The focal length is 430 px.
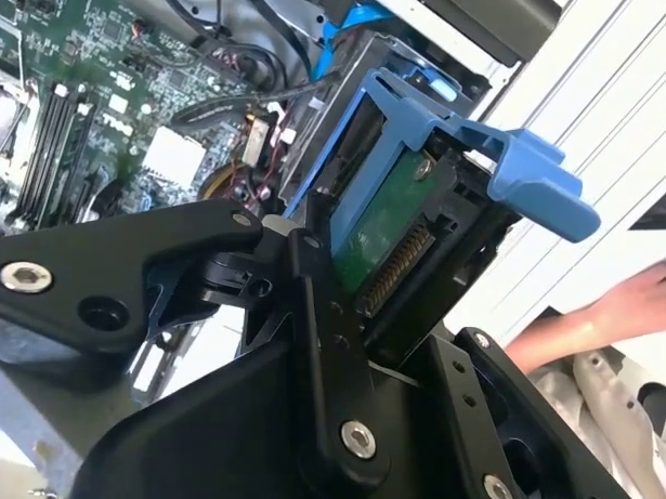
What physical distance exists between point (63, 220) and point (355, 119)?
353mm

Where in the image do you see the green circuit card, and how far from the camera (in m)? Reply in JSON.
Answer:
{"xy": [381, 232], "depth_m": 0.111}

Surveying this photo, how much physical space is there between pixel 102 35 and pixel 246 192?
172mm

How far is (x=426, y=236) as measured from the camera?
0.10 m

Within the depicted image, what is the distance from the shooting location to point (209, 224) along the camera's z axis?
100 millimetres

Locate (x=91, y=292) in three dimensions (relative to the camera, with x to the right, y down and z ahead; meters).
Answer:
(-0.039, 0.007, 0.068)

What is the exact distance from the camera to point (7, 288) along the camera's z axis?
0.06 meters

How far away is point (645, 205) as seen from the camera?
1.443 ft

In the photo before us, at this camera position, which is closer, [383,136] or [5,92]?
[383,136]

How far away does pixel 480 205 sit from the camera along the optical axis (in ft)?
0.30

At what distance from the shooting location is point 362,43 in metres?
0.24

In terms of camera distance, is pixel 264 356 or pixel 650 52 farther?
pixel 650 52

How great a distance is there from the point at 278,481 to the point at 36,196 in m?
0.44

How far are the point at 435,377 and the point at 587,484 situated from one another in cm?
3.5

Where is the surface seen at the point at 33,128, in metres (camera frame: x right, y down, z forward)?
(-0.264, -0.107, 0.370)

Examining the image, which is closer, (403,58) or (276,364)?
(276,364)

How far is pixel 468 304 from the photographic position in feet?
1.64

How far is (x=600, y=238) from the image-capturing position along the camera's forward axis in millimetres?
459
